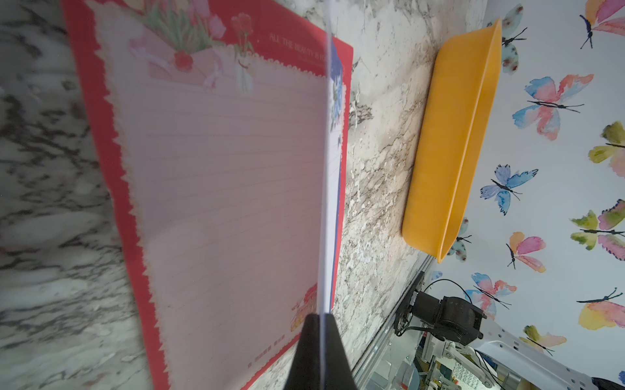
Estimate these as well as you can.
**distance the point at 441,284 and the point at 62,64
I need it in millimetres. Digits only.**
1010

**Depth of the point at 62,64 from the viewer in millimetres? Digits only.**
67

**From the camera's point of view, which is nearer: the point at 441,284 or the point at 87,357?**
point at 87,357

